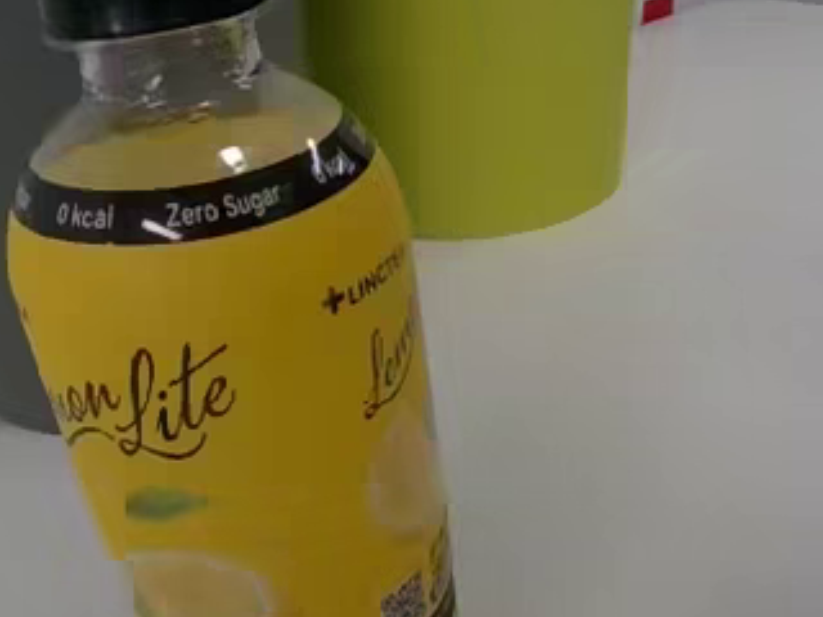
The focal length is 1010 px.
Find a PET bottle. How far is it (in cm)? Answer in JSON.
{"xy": [240, 420], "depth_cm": 14.4}
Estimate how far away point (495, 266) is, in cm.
49.1
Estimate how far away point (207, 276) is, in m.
0.134
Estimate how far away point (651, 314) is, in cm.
43.2
